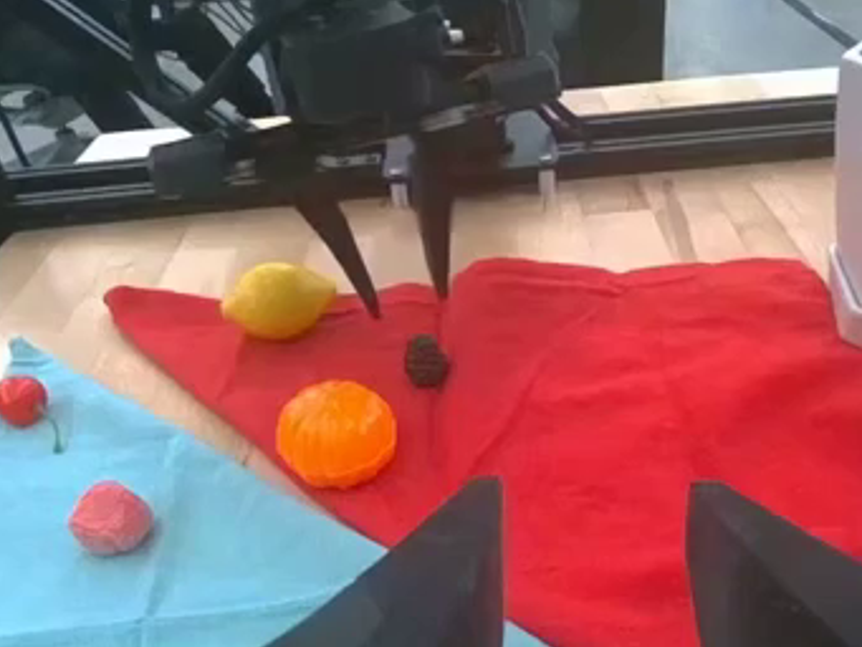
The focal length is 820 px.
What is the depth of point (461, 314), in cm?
46.1
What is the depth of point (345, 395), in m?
0.37
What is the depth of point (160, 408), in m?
0.43
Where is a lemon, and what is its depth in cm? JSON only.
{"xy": [279, 299], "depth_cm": 44.9}
